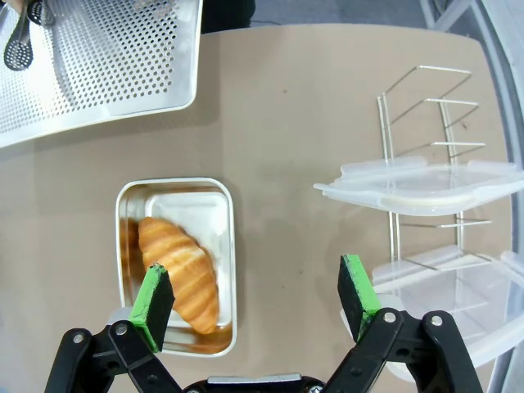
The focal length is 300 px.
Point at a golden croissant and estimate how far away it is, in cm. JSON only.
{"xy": [164, 245], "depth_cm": 30.6}
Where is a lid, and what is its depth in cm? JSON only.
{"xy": [406, 191], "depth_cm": 17.0}
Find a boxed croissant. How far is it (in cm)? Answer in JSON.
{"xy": [175, 224], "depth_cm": 34.1}
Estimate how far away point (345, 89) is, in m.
0.328
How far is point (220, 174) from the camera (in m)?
0.338
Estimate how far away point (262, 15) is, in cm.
121.9
